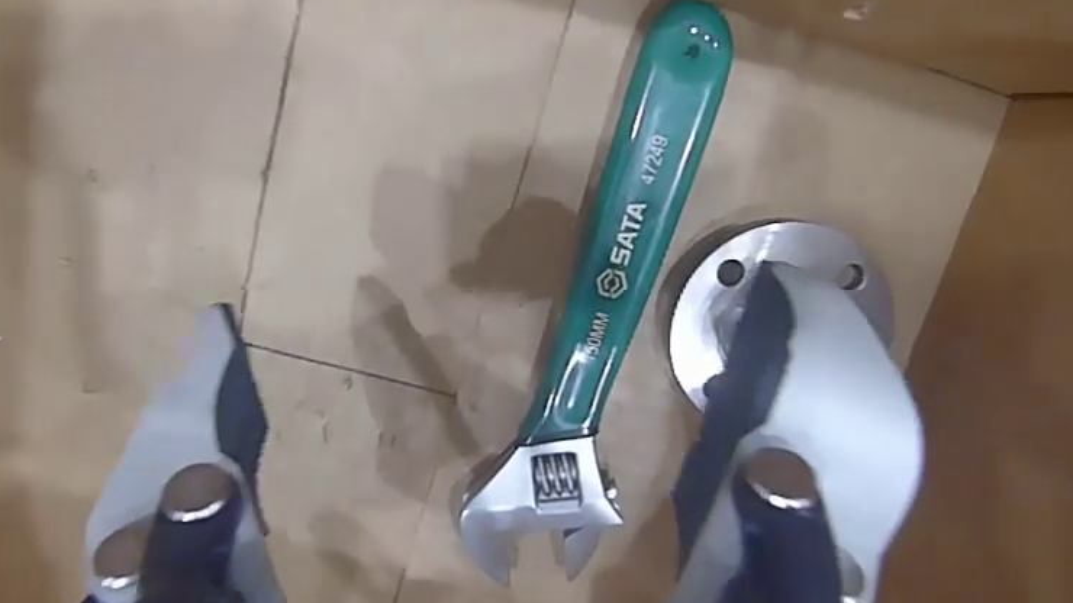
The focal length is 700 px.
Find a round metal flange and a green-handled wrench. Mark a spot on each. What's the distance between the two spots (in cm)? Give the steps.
Round metal flange: at (705, 280), depth ≈ 16.9 cm
Green-handled wrench: at (625, 250), depth ≈ 16.6 cm
Offset across the image ≈ 2.1 cm
Depth offset = 16.9 − 16.6 = 0.3 cm
Distance = √(offset across the image² + depth offset²) = √(2.1² + 0.3²) = 2.1 cm
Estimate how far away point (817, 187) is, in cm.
17.2
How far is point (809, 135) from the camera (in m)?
0.169
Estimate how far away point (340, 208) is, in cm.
17.5
